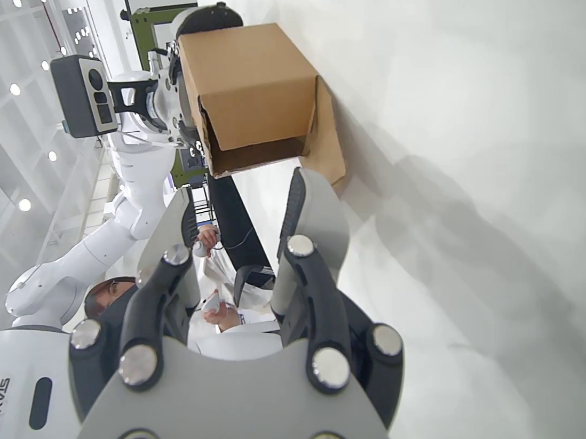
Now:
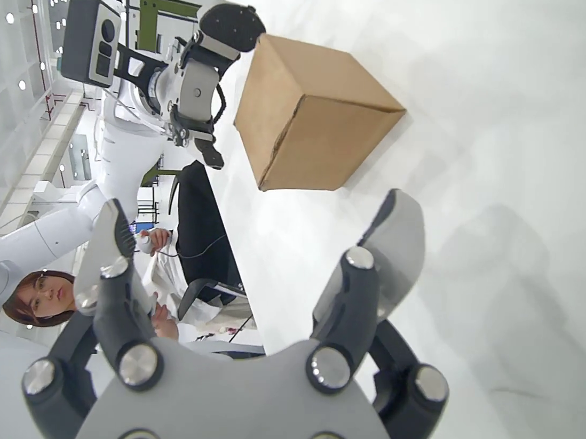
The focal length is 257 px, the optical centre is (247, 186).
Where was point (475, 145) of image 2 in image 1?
[385, 88]
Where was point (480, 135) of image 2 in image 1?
[387, 75]
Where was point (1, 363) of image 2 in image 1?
hidden
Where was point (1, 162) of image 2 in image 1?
[71, 193]
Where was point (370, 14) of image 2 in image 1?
out of view
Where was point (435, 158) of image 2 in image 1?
[360, 111]
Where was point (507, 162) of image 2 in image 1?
[414, 99]
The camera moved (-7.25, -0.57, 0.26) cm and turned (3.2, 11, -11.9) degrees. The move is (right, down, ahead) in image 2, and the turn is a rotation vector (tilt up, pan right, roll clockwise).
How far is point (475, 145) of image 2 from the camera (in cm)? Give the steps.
Match in image 1: (385, 88)
Lens distortion: too large to triangulate
Depth ≈ 12.9 cm
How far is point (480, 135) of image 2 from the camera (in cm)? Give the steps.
Match in image 1: (387, 75)
Lens distortion: too large to triangulate
Depth ≈ 12.7 cm
